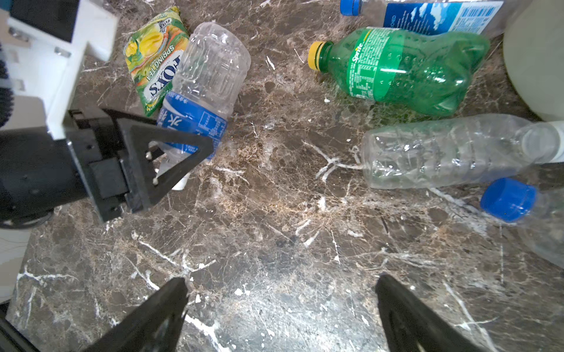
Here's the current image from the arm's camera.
Q1. Tap the yellow-green snack packet near x=156, y=58 on its side farthest from the blue-labelled bottle near x=436, y=15. Does it scoot right or left as the camera sees it?
A1. right

Q2. When the green bottle near x=405, y=67 is pulled away from the blue-capped bottle near x=510, y=199, which side of the green bottle near x=405, y=67 goes last, left or right?
A2. right

Q3. Would pushing the yellow-green snack packet near x=156, y=58 to the right, as seen from the camera, move it toward the blue-labelled bottle near x=436, y=15?
A3. yes

Q4. Would the horizontal pixel coordinate of the centre be larger than that of the blue-capped bottle near x=510, y=199?
A4. no

Q5. In a camera coordinate system whose z axis points into the scene, would the yellow-green snack packet near x=156, y=58 sit at a lower z than the blue-capped bottle near x=510, y=199?
A5. no

Q6. Suppose the photo is turned upside down. Does the green bottle near x=405, y=67 end up nearer the top than the blue-capped bottle near x=510, y=199?
A6. no

